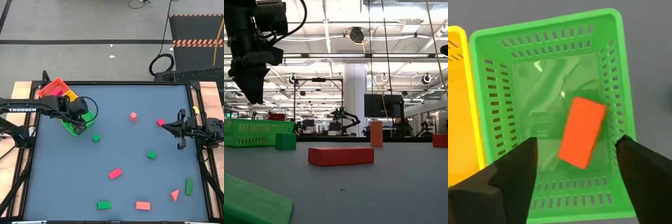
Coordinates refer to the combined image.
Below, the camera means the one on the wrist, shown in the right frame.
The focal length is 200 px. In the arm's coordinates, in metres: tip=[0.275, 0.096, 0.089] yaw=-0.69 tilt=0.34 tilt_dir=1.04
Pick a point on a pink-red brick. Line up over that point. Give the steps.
Pink-red brick: at (582, 131)
Spot straight below the gripper: (574, 133)
Gap right in the picture ≈ 0.008 m
Gap up in the picture ≈ 0.001 m
Picture right, in the arm's axes = (cos(yaw), sin(yaw)) = (cos(-0.69), sin(-0.69)) = (0.771, -0.637)
Picture up, in the arm's axes = (-sin(yaw), cos(yaw)) = (0.637, 0.771)
Move = gap right × picture right + gap up × picture up = 0.008 × (0.771, -0.637) + 0.001 × (0.637, 0.771) = (0.007, -0.004) m
New position = tip + move = (0.275, 0.096) + (0.007, -0.004) = (0.282, 0.092) m
Length of the move = √(0.007² + (-0.004)²) = 0.008 m
Lined up already (within 0.02 m)? 0.008 < 0.02, so yes
